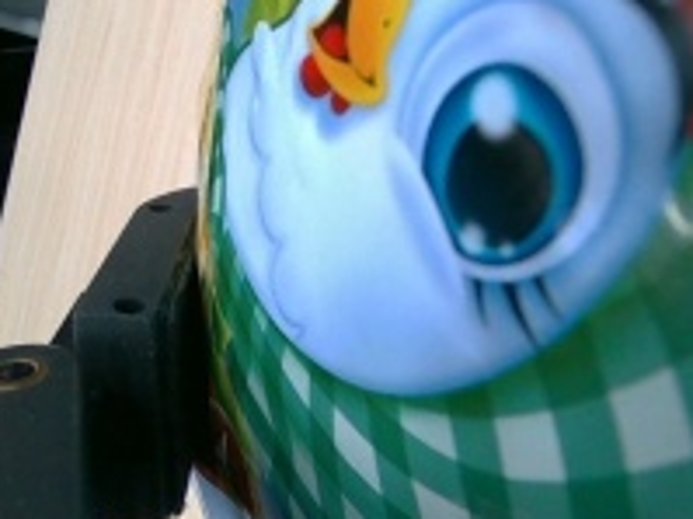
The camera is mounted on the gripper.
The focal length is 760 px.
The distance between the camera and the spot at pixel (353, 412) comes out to 65 millimetres.
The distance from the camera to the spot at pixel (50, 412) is 73 millimetres.
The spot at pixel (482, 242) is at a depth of 54 millimetres.
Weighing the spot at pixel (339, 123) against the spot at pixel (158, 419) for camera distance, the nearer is the spot at pixel (339, 123).
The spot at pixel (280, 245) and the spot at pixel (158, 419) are 31 millimetres apart.
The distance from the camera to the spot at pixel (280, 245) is 70 millimetres.
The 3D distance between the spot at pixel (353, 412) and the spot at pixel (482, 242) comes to 20 millimetres.
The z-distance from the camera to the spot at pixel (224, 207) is 79 millimetres.
